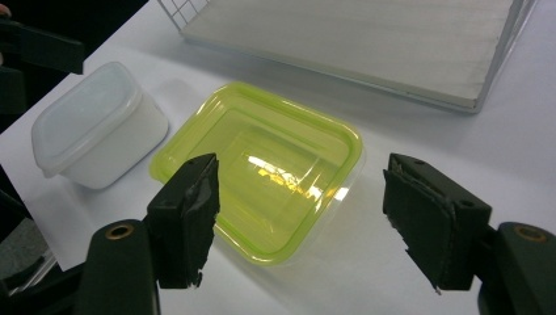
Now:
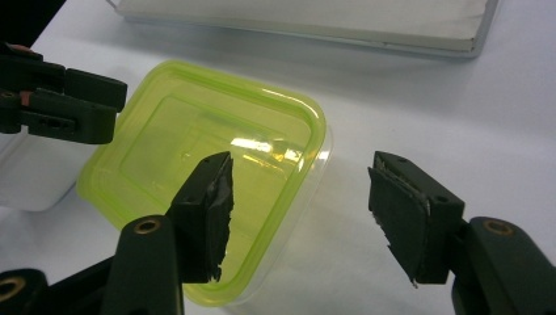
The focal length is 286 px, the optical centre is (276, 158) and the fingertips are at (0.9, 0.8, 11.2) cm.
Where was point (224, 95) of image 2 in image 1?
[281, 114]
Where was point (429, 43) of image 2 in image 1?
[442, 98]
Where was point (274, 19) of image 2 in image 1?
[321, 61]
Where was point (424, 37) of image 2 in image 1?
[438, 93]
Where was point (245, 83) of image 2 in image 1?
[298, 106]
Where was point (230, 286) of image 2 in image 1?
[277, 253]
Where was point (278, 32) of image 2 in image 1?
[322, 72]
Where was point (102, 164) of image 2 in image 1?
[172, 153]
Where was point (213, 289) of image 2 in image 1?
[263, 253]
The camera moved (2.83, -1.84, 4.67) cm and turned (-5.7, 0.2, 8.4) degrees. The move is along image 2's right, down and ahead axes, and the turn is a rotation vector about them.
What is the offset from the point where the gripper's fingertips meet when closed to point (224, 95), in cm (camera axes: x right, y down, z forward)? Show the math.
Match in image 1: (281, 114)
Lens distortion: small
Without the rotation = (281, 114) rotated by (5.7, -0.2, -8.4) degrees = (271, 84)
Parallax in x = 271 − 224 = 47 px
Pixels from centre = 271 − 276 = -5 px
Depth = (focal length × move right − pixels from centre × move ahead) / parallax = (286 × 2.83 − (-5) × 4.67) / 47 = (809.38 − (-23.35)) / 47 = 832.73 / 47 = 17.7 cm
Right of the camera = (x − centre x) × depth / focal length = (224 − 276) × 17.7 / 286 = -3.2 cm
Down from the camera = (y − centre y) × depth / focal length = (95 − 158) × 17.7 / 286 = -3.9 cm
Offset = (right, down, depth) − fingertips = (-3.2, -3.9, 17.7) − (0.9, 0.8, 11.2) = (-4.1, -4.7, 6.5) cm
Would the fingertips close on that exact spot? no
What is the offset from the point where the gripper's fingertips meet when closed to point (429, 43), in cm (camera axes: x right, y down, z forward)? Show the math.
Match in image 1: (442, 98)
Lens distortion: small
Without the rotation = (442, 98) rotated by (5.7, -0.2, -8.4) degrees = (433, 43)
Parallax in x = 433 − 429 = 4 px, too small to triangulate
Depth by eye ≈ 17.2 cm
Right of the camera = (x − centre x) × depth / focal length = (429 − 276) × 17.2 / 286 = 9.2 cm
Down from the camera = (y − centre y) × depth / focal length = (43 − 158) × 17.2 / 286 = -6.9 cm
Offset = (right, down, depth) − fingertips = (9.2, -6.9, 17.2) − (0.9, 0.8, 11.2) = (8.3, -7.7, 6.0) cm
Would the fingertips close on that exact spot? no
